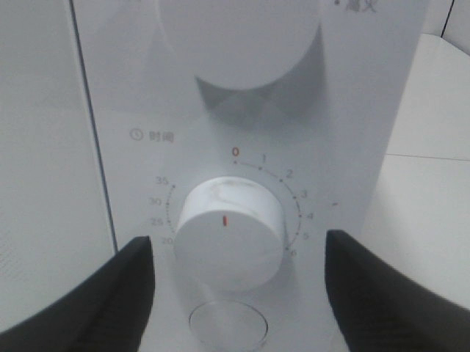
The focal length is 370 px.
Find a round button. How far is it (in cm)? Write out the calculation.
Position in the image: (228, 323)
Edge pixels: (189, 325), (267, 325)
Apparent span = 267 − 189 = 78 px
Real span ≈ 3.6 cm
Distance = focal length × real span / apparent span = 370 × 3.6 / 78 = 17.1 cm
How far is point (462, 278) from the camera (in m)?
0.258
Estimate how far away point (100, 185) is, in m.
0.133
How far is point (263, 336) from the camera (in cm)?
16.9
